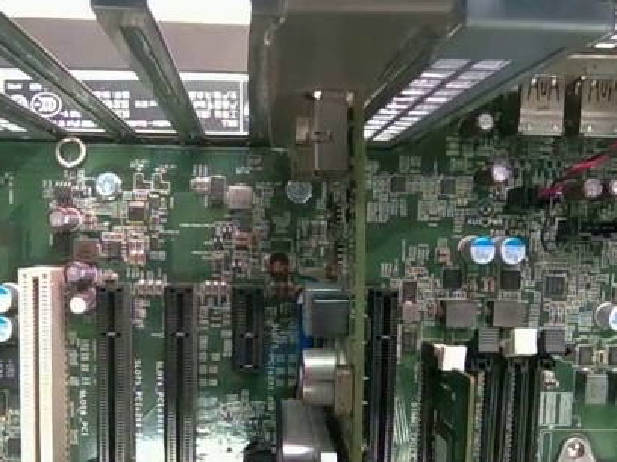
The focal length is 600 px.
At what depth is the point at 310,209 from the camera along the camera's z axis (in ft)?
0.613

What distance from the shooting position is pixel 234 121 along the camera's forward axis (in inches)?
6.15

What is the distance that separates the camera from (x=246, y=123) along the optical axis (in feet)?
0.521

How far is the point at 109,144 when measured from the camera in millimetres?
181

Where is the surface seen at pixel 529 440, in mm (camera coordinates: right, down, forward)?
(71, 67, 190)

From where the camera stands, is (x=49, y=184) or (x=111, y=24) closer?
(x=111, y=24)

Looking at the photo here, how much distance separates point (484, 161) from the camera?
19.2cm

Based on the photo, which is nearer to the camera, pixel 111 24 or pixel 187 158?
pixel 111 24

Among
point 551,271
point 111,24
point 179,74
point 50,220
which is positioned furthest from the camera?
point 551,271

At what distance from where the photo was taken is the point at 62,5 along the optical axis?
79 mm

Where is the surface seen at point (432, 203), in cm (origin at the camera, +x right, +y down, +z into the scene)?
(3.9, -0.8, 19.0)

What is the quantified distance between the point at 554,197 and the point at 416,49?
11.6 centimetres

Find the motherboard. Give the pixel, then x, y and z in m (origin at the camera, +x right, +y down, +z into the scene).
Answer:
(202, 217), at (-0.033, -0.004, 0.183)

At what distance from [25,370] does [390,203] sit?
0.120 m

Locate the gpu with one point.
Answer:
(334, 368)

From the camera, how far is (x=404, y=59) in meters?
0.098

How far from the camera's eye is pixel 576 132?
180 millimetres

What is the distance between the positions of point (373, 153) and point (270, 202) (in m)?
0.035

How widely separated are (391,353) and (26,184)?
0.122m
